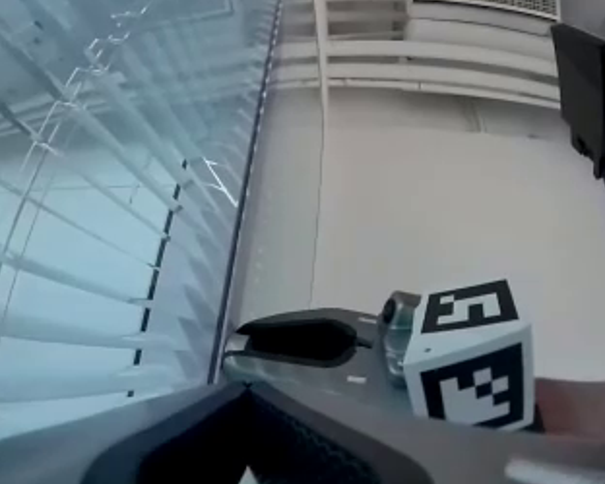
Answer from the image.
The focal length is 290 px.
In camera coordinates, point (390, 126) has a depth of 210 cm.
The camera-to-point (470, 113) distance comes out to 217 cm.
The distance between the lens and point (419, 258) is 174 cm.
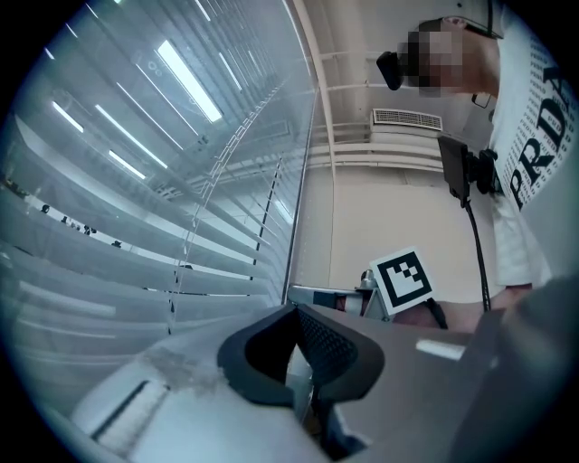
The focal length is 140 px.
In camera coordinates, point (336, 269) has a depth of 153 cm.
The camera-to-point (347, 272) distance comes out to 149 cm.
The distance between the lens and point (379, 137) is 141 cm.
